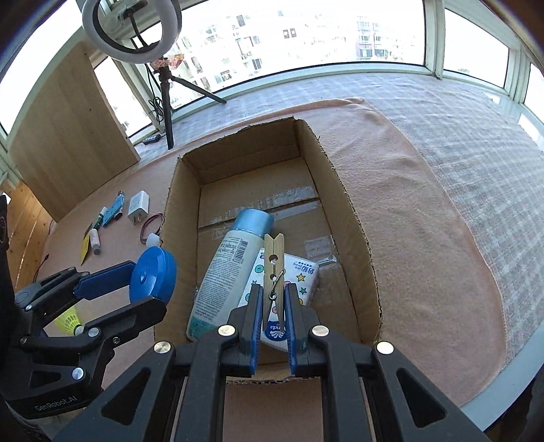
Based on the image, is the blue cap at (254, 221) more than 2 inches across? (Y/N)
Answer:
N.
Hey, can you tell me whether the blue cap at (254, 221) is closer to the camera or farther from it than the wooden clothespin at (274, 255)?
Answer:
farther
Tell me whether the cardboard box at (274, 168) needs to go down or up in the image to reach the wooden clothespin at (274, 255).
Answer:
down
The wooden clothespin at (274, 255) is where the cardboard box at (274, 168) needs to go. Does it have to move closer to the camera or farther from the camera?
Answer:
closer
